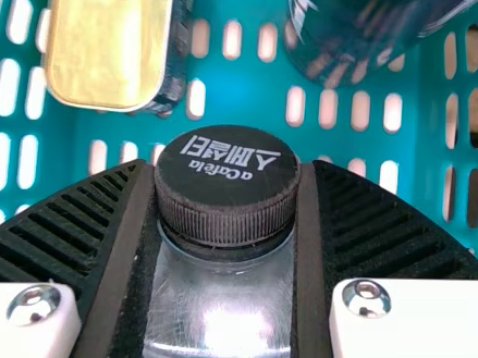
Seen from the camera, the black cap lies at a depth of 108mm.
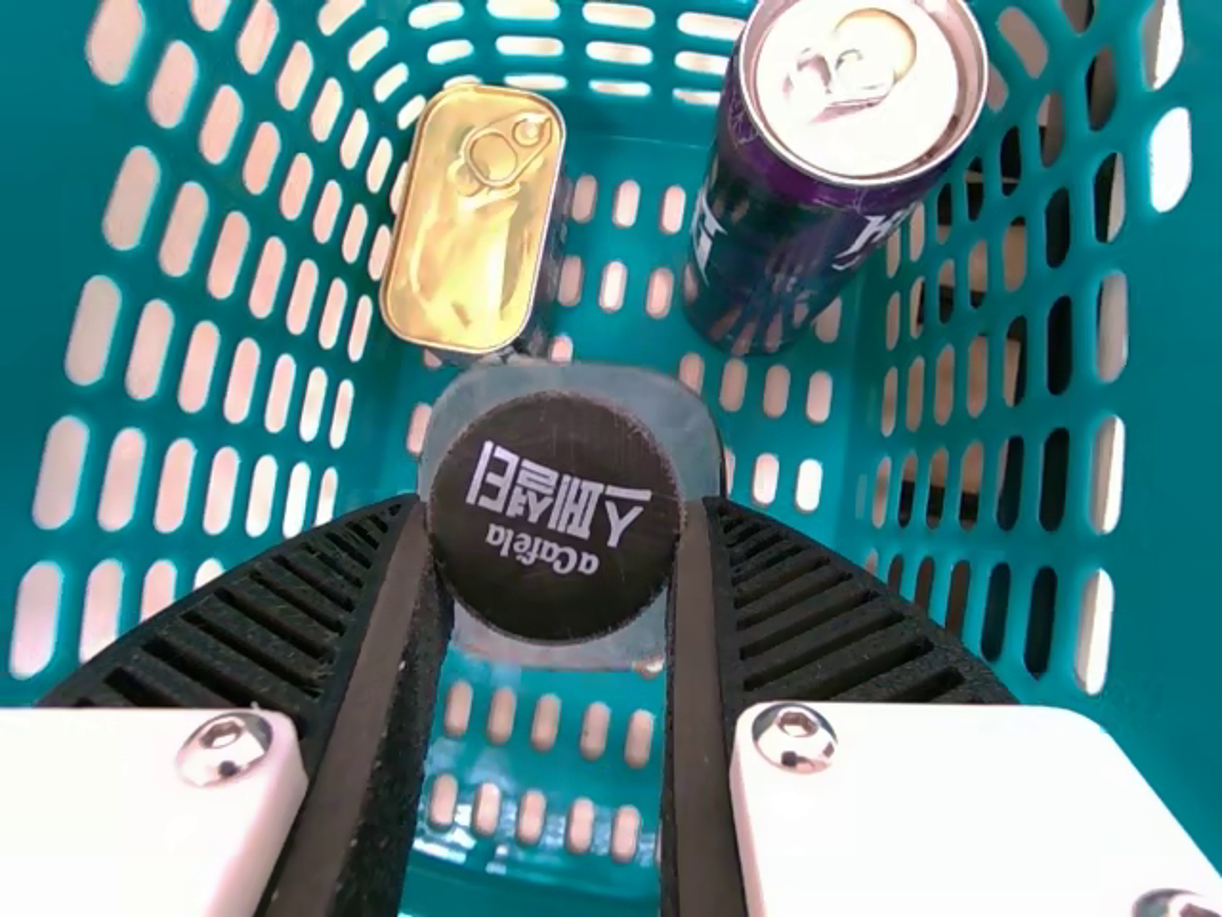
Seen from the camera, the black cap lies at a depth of 113mm.
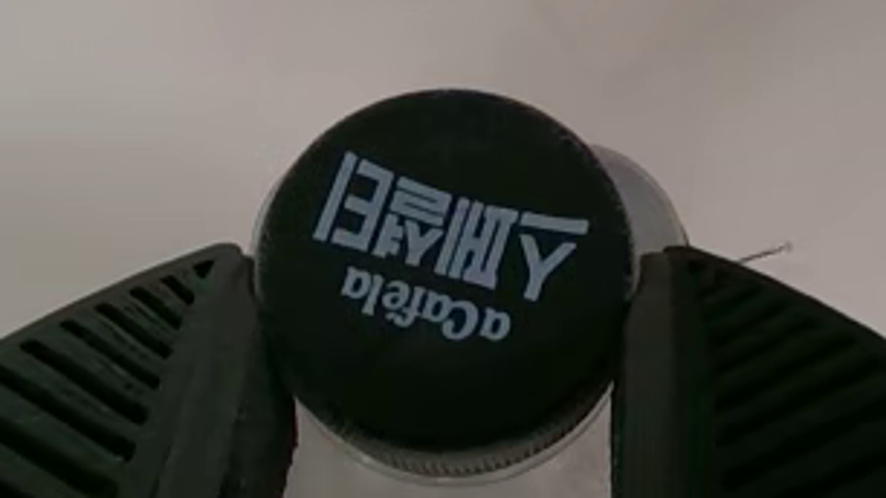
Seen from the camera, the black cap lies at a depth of 115mm.
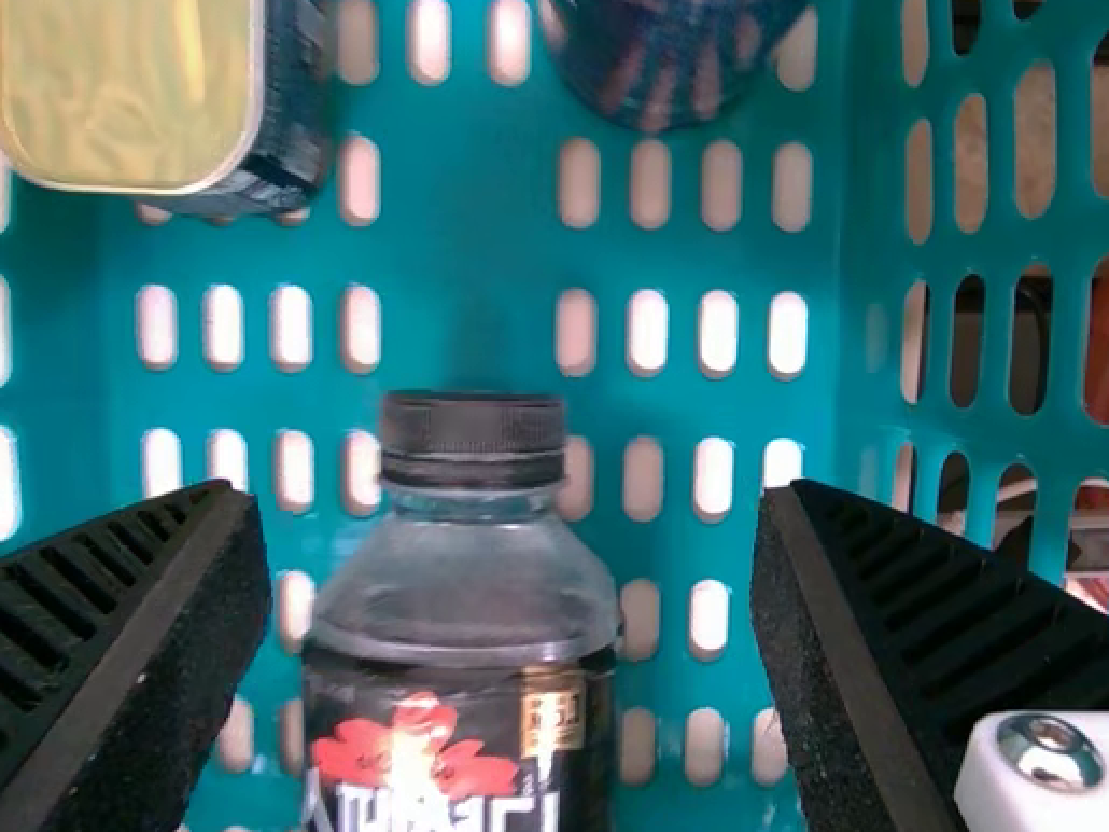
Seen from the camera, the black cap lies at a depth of 164mm.
